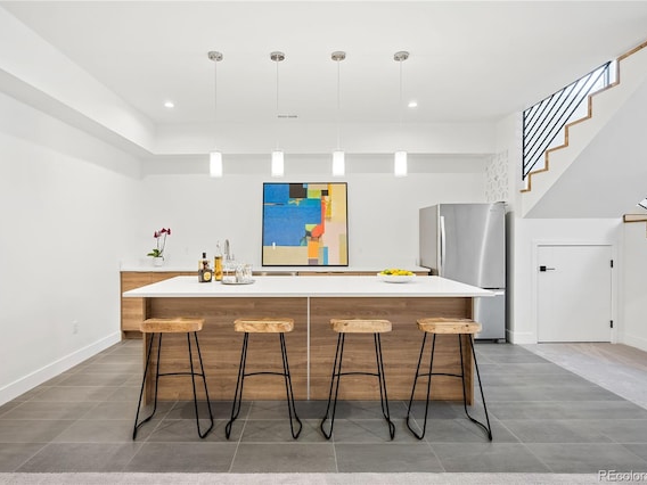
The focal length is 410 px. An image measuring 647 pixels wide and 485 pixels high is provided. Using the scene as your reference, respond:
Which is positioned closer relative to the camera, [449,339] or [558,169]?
[449,339]

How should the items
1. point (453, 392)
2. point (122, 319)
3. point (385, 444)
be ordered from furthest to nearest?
point (122, 319) > point (453, 392) > point (385, 444)

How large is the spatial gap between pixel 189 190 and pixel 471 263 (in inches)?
155

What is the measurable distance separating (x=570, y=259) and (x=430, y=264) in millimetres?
1660

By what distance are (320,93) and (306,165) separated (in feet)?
5.13

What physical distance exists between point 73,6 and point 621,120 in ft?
14.2

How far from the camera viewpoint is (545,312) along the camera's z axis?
5.11m

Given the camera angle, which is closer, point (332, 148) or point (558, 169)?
point (558, 169)

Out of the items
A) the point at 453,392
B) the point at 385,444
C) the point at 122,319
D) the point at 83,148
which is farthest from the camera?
the point at 122,319

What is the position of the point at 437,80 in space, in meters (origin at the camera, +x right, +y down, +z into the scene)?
(1.11, -1.58, 3.98)

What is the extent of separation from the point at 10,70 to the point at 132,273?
2743mm

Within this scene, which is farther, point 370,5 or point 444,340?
point 444,340

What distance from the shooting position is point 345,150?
537 cm

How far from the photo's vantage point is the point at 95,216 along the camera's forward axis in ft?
14.6

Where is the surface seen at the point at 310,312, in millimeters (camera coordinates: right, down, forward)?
(-106, 549, 3176)

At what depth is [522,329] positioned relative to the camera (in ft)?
16.7

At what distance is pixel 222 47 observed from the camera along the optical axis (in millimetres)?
3228

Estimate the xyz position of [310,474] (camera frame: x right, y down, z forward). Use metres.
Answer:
(-0.07, 1.25, 2.19)

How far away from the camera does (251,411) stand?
296 cm

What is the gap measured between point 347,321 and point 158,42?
2.58m

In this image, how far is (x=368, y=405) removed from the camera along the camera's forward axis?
3.10 metres

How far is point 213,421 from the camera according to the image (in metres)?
2.78

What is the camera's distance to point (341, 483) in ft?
6.94
